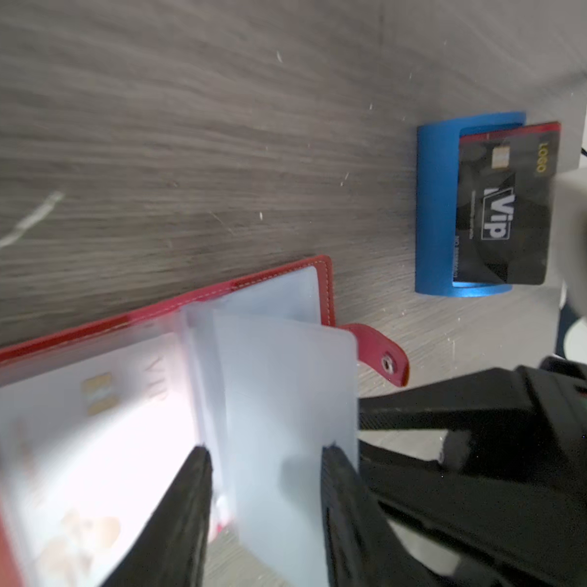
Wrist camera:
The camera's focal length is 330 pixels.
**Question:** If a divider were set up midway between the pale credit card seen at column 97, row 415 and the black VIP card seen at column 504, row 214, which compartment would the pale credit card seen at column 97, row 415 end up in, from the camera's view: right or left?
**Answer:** left

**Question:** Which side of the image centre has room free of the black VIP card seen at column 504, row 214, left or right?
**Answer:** left

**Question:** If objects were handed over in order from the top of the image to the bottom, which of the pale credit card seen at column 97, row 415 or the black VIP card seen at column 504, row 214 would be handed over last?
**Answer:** the pale credit card

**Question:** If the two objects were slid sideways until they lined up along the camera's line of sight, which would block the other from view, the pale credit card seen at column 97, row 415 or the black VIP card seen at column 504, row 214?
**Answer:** the pale credit card

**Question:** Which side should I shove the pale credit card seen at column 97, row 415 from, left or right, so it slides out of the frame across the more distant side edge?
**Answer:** left

